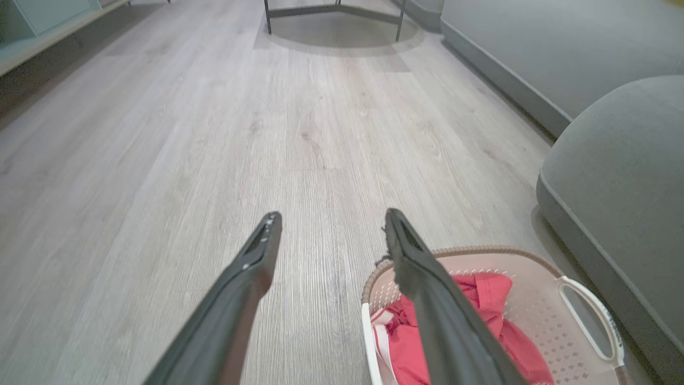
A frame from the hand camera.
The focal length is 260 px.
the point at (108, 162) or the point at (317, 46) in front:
the point at (108, 162)
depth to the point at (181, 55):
122.7 cm
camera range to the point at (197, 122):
85.1 cm
